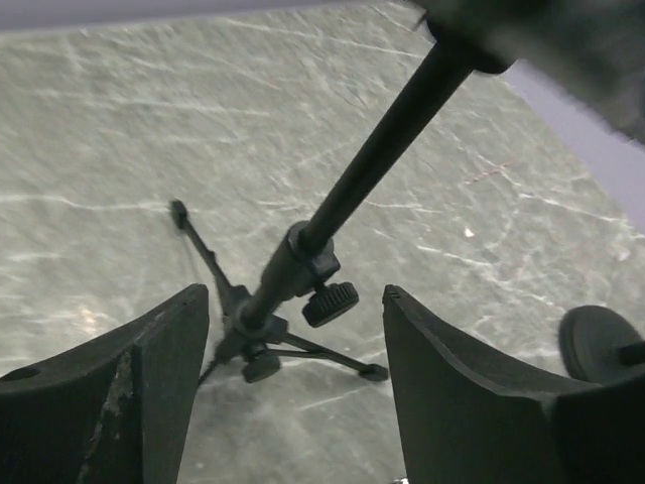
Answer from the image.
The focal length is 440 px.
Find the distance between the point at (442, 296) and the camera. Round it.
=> 38 cm.
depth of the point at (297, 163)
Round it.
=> 39 cm.
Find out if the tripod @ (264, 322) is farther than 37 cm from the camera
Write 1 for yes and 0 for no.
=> 0
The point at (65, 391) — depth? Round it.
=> 6 cm.
